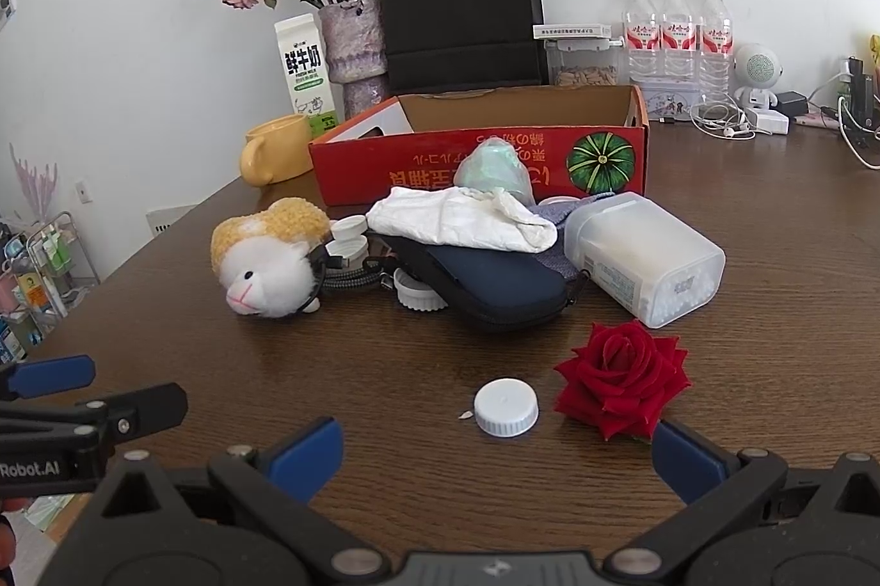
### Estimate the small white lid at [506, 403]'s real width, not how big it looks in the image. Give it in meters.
approximately 0.029 m

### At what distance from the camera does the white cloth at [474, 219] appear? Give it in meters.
approximately 0.281 m

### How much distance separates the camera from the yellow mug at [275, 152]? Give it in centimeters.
approximately 56.0 cm

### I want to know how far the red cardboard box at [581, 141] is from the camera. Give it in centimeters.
approximately 37.6 cm

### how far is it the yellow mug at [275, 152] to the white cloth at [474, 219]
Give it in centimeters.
approximately 42.6 cm

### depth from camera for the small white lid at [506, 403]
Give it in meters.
approximately 0.216 m

